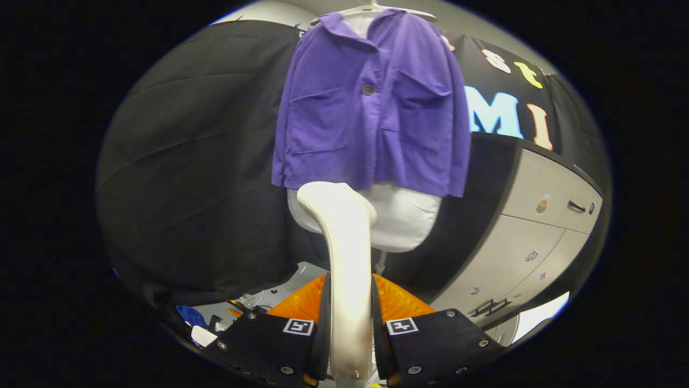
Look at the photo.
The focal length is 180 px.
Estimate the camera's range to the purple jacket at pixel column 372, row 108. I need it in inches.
8.8

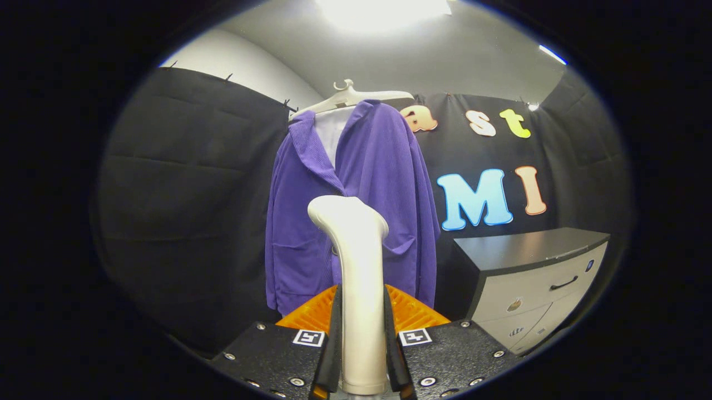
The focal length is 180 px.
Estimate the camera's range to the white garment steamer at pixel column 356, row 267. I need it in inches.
5.0

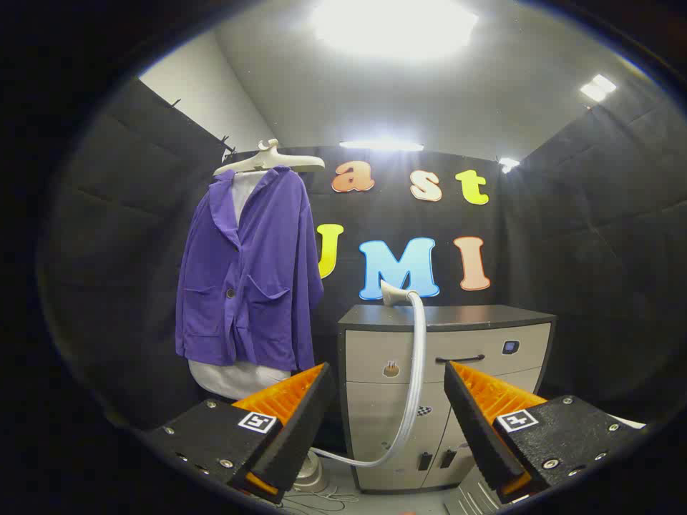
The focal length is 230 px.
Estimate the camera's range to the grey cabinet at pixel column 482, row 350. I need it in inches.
15.6

